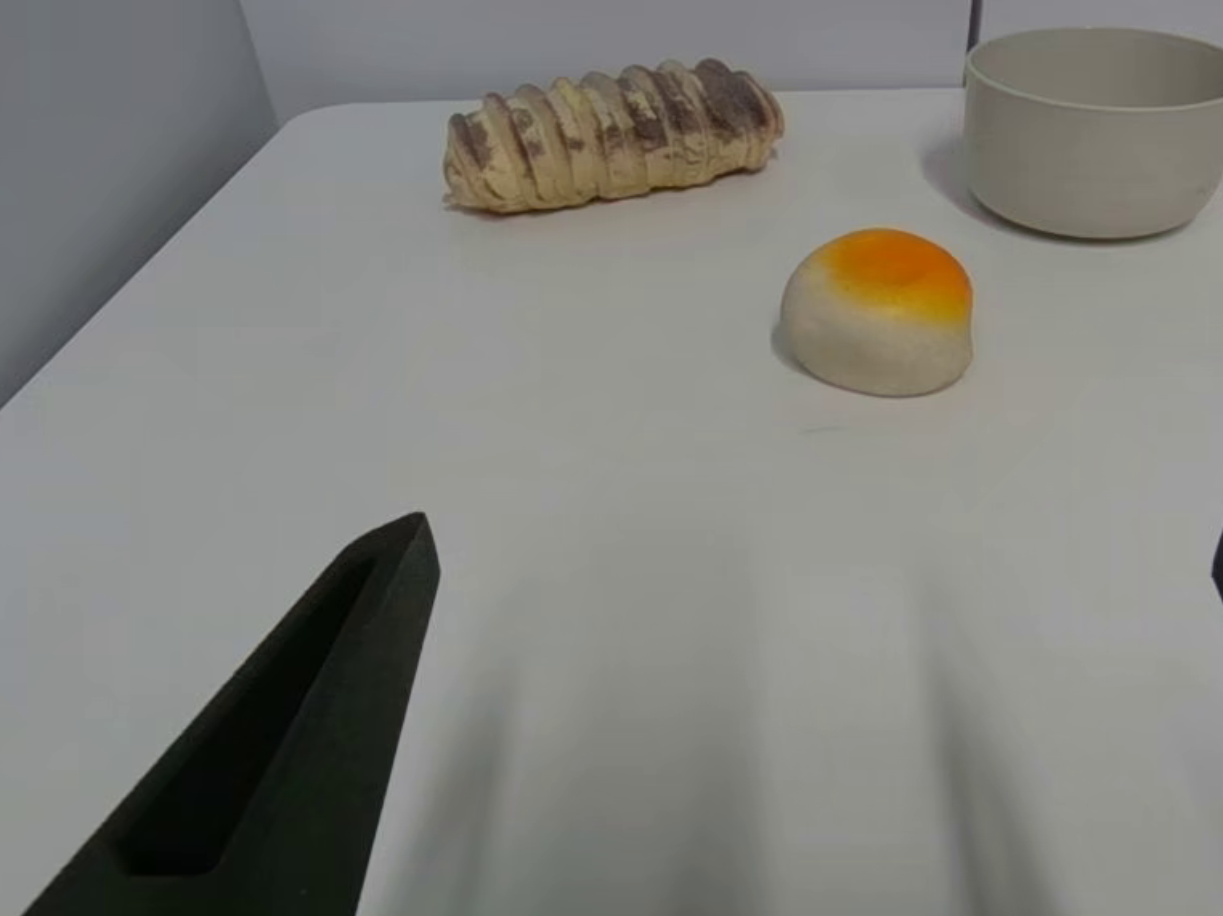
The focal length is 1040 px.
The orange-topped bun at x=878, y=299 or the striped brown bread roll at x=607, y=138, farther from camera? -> The striped brown bread roll is the farther one.
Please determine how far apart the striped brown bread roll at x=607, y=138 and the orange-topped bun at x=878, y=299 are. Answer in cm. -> I'd say 19 cm.
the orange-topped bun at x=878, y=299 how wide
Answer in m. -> My estimate is 0.06 m.
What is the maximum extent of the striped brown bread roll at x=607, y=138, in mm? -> 153 mm.
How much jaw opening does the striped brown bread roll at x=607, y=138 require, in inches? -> It measures about 2 in.
